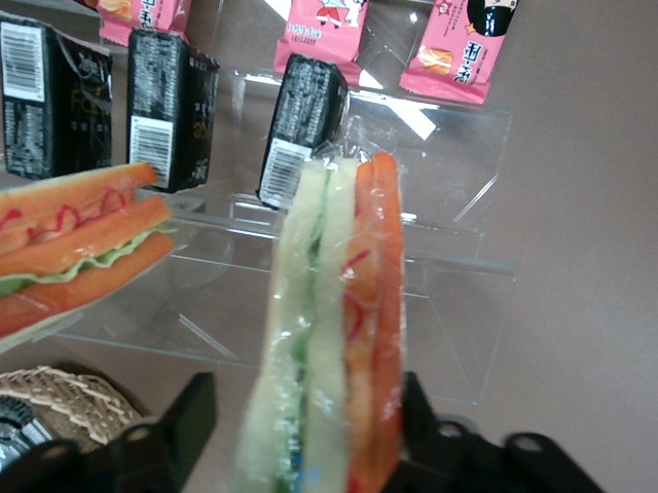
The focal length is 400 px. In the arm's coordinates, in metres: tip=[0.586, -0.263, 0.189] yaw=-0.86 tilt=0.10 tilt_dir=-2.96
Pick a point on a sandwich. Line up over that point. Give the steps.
Sandwich: pixel (330, 338)
Spot straight below the gripper: (308, 383)
Gap right in the image ≈ 0.010 m
Gap up in the image ≈ 0.027 m
Image right, in the arm's axes = (cos(yaw), sin(yaw)) = (cos(-0.86), sin(-0.86)) = (0.652, -0.758)
Image up, in the arm's axes = (-sin(yaw), cos(yaw)) = (0.758, 0.652)
Move = gap right × image right + gap up × image up = 0.010 × (0.652, -0.758) + 0.027 × (0.758, 0.652) = (0.027, 0.010) m
Target = tip + move = (0.586, -0.263) + (0.027, 0.010) = (0.613, -0.253) m
Length of the move = √(0.027² + 0.010²) = 0.029 m
Lined up before the move (within 0.02 m)? 0.029 ≥ 0.02, so no
